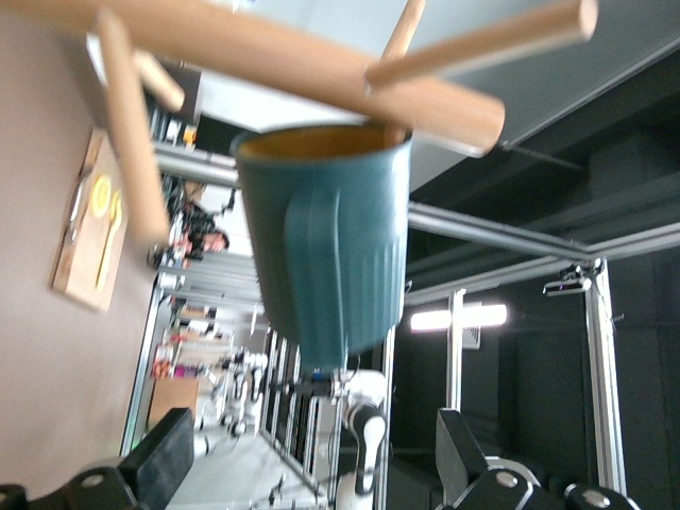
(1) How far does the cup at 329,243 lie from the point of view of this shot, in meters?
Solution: 0.158
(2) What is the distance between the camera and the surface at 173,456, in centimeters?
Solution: 13.2
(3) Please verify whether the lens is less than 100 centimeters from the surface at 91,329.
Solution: yes
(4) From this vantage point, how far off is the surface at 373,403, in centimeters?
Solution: 129.2
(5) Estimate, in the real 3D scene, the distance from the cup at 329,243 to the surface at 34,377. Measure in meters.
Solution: 0.568
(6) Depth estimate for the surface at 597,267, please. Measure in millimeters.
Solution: 1081
